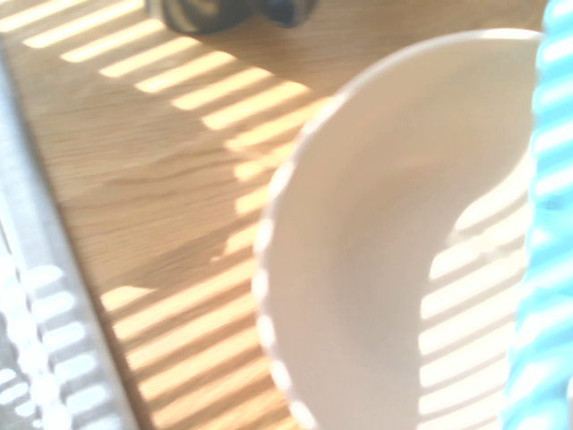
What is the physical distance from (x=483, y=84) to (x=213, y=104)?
16.0 cm

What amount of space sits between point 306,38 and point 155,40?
9.7 cm

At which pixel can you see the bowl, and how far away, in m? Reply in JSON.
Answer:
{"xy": [377, 270], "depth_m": 0.319}

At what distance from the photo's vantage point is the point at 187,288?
1.071 feet

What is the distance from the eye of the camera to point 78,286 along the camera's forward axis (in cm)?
32.3

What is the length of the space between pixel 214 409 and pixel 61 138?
0.622 feet

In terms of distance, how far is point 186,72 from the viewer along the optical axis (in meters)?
0.348

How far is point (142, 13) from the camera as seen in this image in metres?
0.354

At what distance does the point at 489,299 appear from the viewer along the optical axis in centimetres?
32.1

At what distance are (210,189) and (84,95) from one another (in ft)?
0.328

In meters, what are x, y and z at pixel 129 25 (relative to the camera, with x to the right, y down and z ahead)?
(-0.102, -0.119, 0.352)

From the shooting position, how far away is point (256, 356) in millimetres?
324

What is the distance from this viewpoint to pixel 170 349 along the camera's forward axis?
0.322m

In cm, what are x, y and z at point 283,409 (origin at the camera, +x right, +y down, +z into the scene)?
(-0.3, 11.7, 32.0)

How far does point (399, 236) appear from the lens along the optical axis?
1.050 ft

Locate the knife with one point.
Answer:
[542, 270]
